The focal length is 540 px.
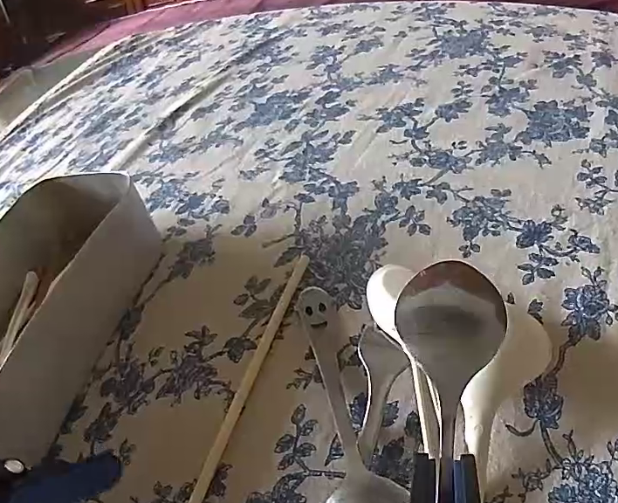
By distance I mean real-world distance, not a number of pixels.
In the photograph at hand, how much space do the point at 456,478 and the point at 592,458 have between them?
112 mm

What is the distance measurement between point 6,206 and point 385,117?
15.17 inches

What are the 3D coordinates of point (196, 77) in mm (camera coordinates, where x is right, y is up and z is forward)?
(-132, 195, 576)

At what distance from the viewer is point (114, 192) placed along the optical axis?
1.116ft

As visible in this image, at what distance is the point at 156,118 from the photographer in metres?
0.520

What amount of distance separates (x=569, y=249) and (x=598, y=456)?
120mm

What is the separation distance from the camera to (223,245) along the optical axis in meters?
0.333

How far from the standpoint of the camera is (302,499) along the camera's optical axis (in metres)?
0.201

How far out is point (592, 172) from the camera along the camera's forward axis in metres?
0.303

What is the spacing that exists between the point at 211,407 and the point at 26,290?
198mm

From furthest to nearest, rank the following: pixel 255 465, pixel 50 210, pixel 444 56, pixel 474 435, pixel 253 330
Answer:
pixel 444 56
pixel 50 210
pixel 253 330
pixel 255 465
pixel 474 435

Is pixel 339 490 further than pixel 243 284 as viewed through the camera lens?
No

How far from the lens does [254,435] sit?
22.9 centimetres

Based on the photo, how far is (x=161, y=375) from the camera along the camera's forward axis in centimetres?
27.0

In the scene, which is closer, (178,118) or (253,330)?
(253,330)

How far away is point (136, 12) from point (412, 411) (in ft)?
5.722

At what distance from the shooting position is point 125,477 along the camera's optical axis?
0.758 feet

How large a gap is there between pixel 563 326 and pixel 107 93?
608 millimetres

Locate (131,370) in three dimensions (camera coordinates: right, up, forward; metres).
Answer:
(-0.099, -0.060, 0.279)

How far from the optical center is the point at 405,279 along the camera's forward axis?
246 mm

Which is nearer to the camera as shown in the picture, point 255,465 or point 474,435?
point 474,435

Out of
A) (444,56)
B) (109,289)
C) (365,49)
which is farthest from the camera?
(365,49)

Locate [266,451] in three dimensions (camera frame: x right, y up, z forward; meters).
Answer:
(-0.021, -0.085, 0.221)
